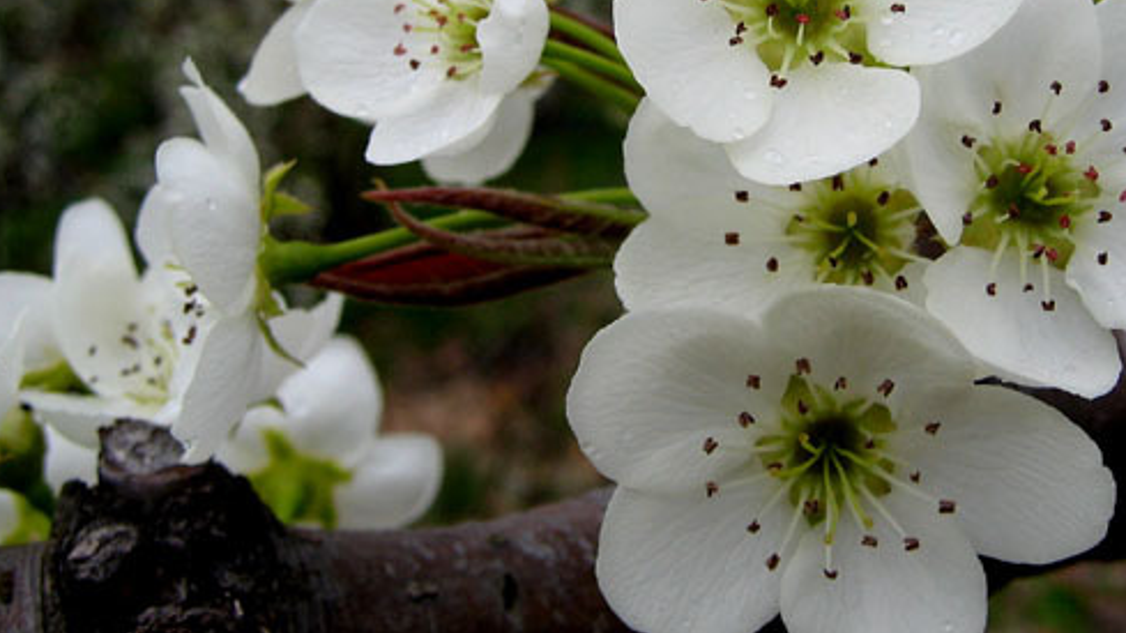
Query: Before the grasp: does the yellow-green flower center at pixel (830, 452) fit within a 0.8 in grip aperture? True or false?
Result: true
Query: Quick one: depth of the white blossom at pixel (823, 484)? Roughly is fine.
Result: approx. 5 in
